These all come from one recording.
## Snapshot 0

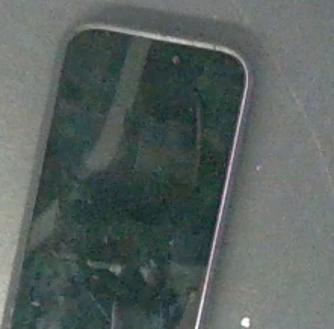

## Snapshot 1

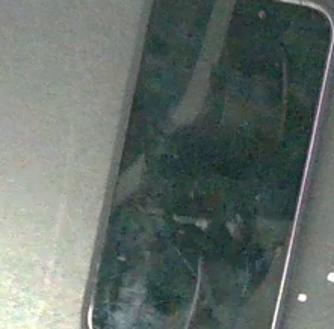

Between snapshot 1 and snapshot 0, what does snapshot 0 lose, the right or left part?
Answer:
Left
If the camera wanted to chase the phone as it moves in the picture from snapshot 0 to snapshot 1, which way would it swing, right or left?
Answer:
Right
